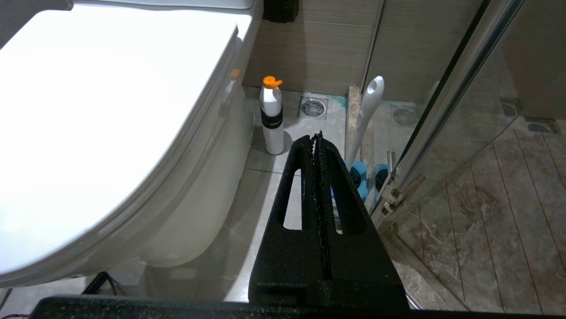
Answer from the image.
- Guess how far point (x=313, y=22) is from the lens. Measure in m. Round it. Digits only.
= 0.81
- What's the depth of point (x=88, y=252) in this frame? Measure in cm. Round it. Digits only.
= 33
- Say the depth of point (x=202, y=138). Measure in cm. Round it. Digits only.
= 44
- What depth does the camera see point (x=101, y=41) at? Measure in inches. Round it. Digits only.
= 20
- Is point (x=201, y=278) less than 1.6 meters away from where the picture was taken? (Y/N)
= Y.
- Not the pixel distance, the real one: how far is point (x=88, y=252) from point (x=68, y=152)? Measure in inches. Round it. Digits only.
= 5
